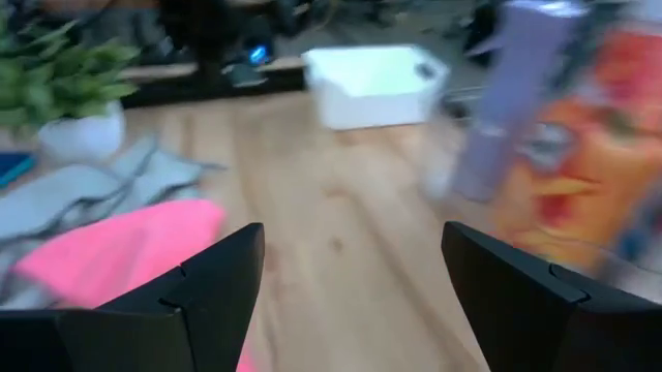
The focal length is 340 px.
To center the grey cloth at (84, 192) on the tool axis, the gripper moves 267 mm left and 77 mm down.
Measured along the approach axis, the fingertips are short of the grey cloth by 225 mm.
